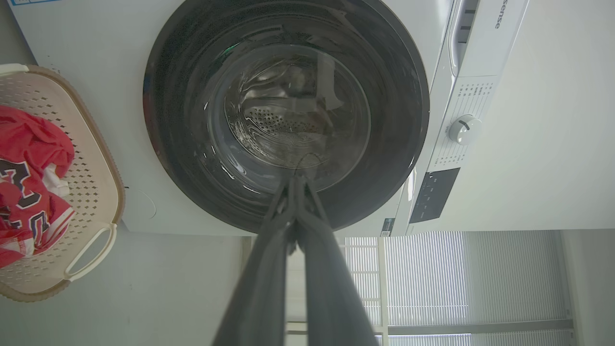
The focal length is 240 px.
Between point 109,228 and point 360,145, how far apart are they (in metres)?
0.502

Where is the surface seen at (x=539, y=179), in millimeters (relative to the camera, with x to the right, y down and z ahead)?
(549, 35, 525)

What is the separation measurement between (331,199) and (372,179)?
0.318 feet

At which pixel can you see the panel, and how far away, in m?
(495,29), 0.351 m

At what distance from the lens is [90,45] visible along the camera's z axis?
1.249 ft

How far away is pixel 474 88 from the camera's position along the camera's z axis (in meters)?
0.402

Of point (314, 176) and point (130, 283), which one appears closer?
point (314, 176)

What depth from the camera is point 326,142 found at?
49.2 centimetres

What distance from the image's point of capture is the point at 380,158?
17.76 inches

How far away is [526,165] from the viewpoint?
50.1 cm

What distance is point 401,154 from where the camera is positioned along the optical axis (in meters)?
0.432

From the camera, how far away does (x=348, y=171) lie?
487mm

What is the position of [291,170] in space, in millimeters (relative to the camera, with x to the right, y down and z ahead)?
(-31, 13, 539)

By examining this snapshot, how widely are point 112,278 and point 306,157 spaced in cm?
61.2

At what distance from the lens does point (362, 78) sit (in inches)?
15.13

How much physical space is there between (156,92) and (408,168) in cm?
46.1

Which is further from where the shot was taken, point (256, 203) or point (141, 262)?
point (141, 262)

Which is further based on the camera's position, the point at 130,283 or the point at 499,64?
the point at 130,283
